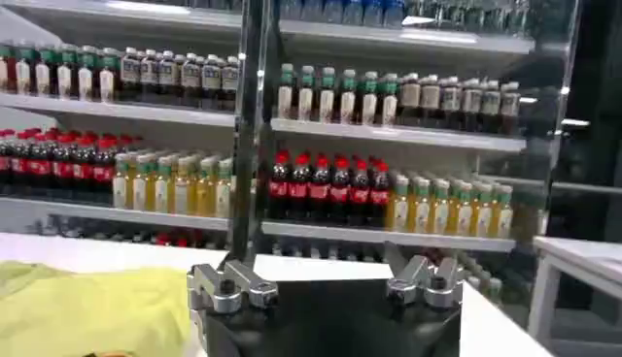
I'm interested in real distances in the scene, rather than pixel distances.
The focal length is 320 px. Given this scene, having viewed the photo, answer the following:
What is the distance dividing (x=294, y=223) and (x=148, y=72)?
29.04 inches

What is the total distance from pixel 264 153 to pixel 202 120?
0.851 ft

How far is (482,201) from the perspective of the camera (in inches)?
44.67

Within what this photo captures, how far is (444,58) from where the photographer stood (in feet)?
4.109

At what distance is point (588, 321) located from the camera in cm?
198.4

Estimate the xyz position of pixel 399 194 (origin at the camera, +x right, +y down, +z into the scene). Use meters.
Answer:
(0.299, 0.034, 1.132)

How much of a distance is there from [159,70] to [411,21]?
0.914m

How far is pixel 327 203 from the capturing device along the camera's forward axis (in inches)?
45.07

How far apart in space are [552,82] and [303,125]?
2.695 ft

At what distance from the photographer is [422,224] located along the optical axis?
3.724ft

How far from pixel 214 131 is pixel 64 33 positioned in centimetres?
75.3

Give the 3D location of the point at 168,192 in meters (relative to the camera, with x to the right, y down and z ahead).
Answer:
(-0.515, 0.027, 1.130)

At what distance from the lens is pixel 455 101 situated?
1.126 meters

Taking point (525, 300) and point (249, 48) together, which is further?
point (525, 300)

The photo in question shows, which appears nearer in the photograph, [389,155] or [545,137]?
[545,137]

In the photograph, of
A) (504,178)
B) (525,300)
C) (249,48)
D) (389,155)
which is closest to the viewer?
(249,48)

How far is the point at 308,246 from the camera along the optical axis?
4.364ft

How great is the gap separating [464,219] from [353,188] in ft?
1.336

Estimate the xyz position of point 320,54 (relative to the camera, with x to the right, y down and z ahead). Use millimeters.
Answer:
(22, -529, 1307)

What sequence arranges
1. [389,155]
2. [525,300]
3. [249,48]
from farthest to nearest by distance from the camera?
[389,155] > [525,300] > [249,48]

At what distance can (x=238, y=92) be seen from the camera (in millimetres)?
989

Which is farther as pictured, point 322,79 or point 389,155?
point 389,155

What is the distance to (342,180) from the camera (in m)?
1.132
